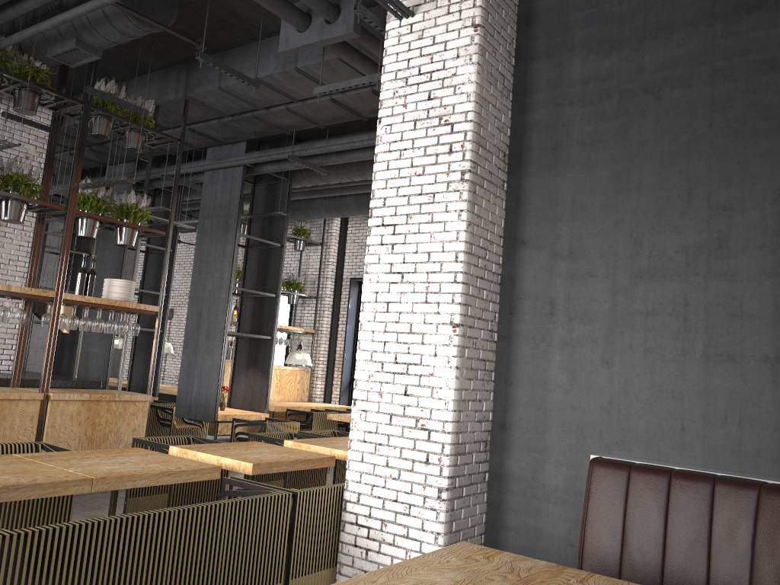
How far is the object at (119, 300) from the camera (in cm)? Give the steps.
Opposite edges: (101, 298), (133, 299)
Actual size: about 36.1 cm
Size in pixels = sqrt((133 - 101)^2 + (299 - 298)^2) = 32 px
Focal length: about 680 px
Distance = focal length * actual size / size in pixels = 680 * 36.1 / 32 = 767.1 cm
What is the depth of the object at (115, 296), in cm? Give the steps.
Opposite edges: (101, 296), (133, 296)
Actual size: about 36.0 cm
Size in pixels = 133 - 101 = 32 px
Distance = focal length * actual size / size in pixels = 680 * 36.0 / 32 = 765.0 cm
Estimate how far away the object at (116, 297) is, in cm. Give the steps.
Opposite edges: (101, 297), (133, 297)
Actual size: about 35.8 cm
Size in pixels = 133 - 101 = 32 px
Distance = focal length * actual size / size in pixels = 680 * 35.8 / 32 = 760.7 cm
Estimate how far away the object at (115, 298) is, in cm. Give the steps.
Opposite edges: (101, 297), (133, 298)
Actual size: about 36.2 cm
Size in pixels = sqrt((133 - 101)^2 + (298 - 297)^2) = 32 px
Distance = focal length * actual size / size in pixels = 680 * 36.2 / 32 = 769.3 cm
